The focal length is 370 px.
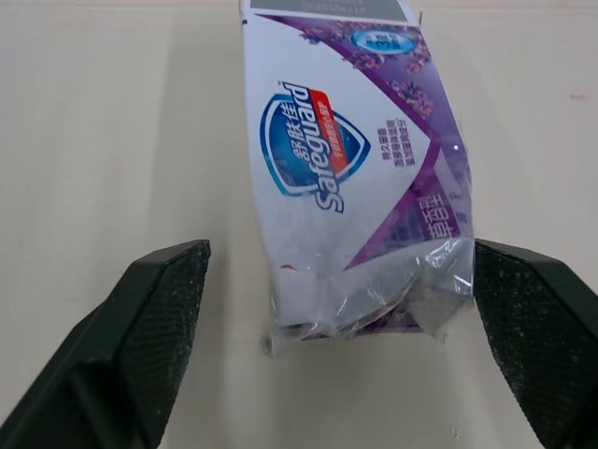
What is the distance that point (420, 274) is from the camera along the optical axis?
8.2cm

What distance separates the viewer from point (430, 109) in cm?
10.9

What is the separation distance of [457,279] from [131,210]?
0.10 meters

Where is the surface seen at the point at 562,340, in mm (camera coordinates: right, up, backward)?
(46, -20, -64)

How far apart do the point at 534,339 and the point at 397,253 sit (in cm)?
3.1

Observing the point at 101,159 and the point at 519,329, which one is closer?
the point at 519,329

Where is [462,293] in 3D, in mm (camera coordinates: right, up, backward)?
(37, -16, -83)

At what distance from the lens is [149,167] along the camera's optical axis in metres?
0.13

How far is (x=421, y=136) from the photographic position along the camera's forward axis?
0.344 ft

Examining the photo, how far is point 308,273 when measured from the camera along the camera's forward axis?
0.277 feet

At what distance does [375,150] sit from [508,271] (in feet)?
0.14

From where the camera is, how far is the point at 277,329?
85 mm

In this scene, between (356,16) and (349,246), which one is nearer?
(349,246)

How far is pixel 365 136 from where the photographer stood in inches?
3.73

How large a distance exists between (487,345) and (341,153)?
6.1cm

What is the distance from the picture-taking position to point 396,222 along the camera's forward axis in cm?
8.4

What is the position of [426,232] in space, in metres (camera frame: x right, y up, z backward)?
(0.029, -0.002, -0.085)

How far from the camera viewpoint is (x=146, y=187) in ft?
0.41

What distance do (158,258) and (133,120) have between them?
0.08 m

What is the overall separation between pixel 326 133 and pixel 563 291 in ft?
0.20
